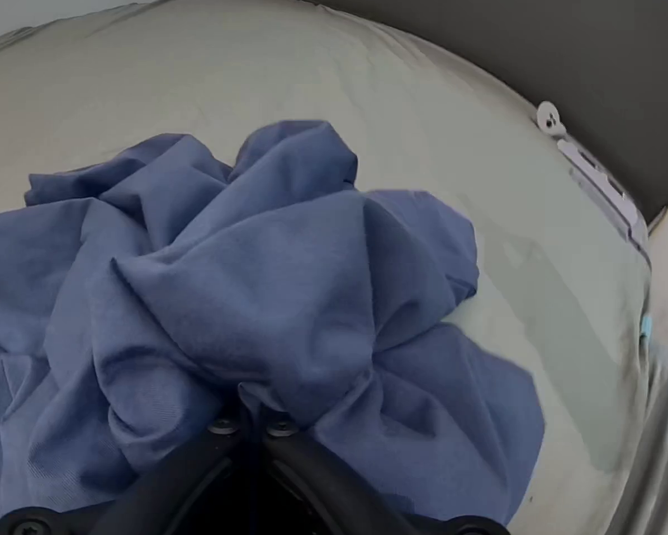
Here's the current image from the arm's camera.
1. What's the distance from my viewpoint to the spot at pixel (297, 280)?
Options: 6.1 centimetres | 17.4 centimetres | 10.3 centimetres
10.3 centimetres
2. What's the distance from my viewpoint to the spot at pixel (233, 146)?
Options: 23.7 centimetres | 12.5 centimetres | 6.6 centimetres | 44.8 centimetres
23.7 centimetres
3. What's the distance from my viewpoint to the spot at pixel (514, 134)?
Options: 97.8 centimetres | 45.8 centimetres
45.8 centimetres
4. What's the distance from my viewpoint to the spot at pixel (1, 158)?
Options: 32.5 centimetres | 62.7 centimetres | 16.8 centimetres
16.8 centimetres
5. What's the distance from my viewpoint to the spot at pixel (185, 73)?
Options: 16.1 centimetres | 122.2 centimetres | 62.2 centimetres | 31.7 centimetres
31.7 centimetres
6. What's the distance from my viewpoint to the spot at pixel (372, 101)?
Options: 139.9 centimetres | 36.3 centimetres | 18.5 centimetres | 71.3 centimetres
36.3 centimetres
